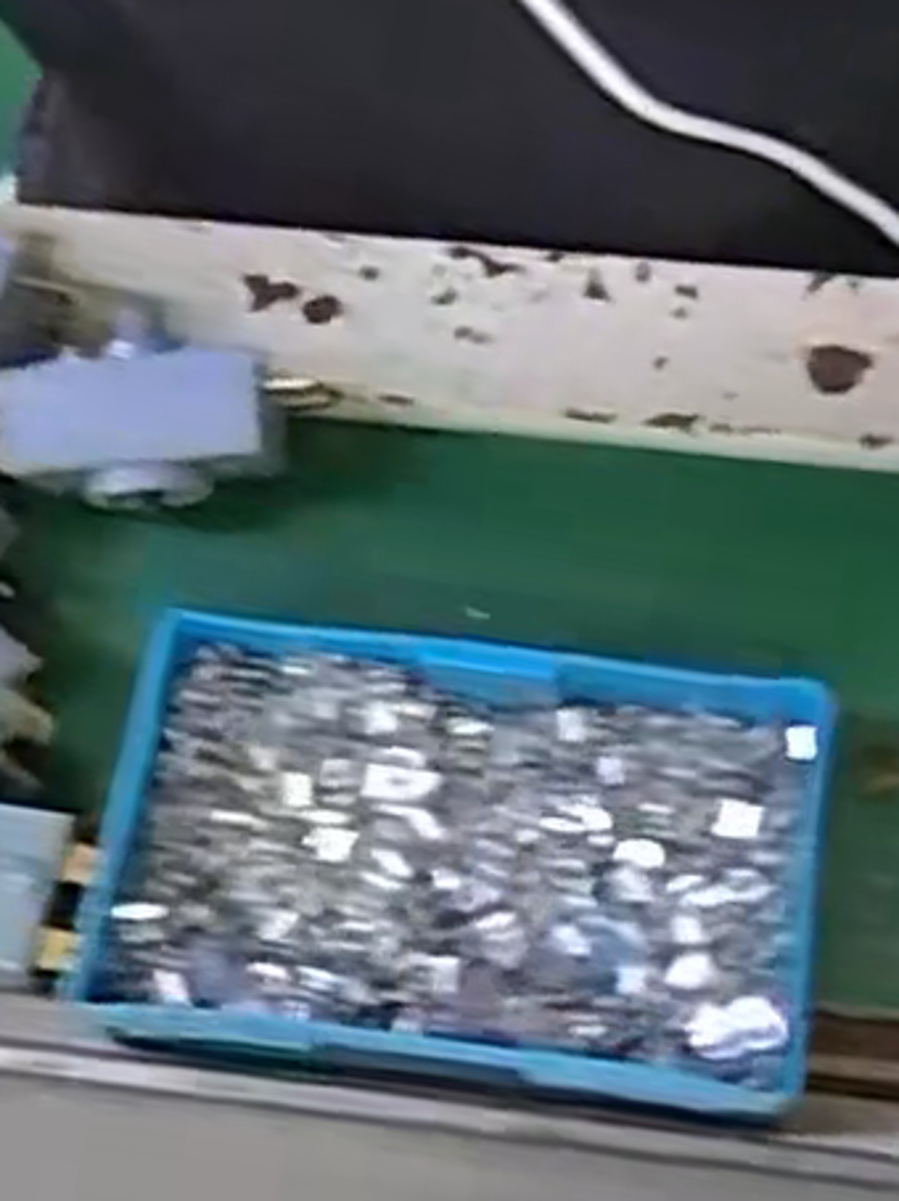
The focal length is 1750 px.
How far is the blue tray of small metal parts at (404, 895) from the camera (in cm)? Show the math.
Endpoints: (103, 819), (819, 905)
Actual size ≈ 12.1 cm
Apparent size = √((819 - 103)² + (905 - 819)²) = 721 px
Distance = focal length · actual size / apparent size = 1750 · 12.1 / 721 = 29.4 cm
